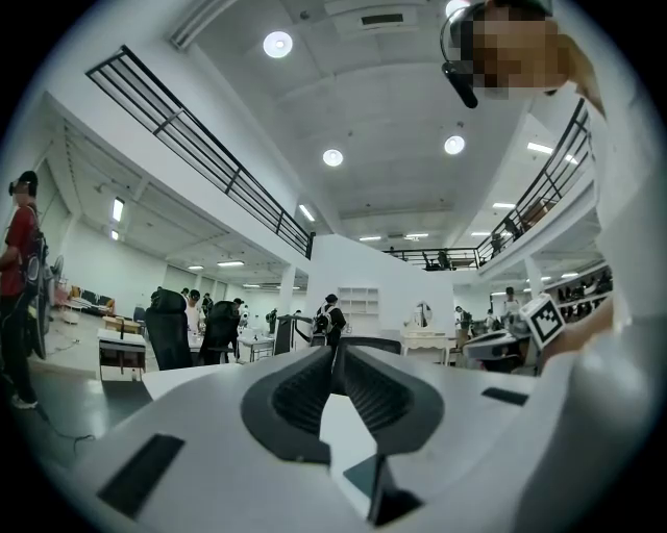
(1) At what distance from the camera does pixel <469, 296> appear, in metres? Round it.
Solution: 4.2 m.
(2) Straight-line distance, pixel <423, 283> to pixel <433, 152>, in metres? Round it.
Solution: 4.2 m.
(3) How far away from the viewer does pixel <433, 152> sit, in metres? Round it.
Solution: 3.8 m.
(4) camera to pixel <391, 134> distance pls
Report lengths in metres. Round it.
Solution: 3.6 m.
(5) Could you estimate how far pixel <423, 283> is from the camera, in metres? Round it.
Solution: 3.7 m.
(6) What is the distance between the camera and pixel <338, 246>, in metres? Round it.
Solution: 4.9 m.
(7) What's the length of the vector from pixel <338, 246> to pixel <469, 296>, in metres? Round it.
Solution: 4.7 m.
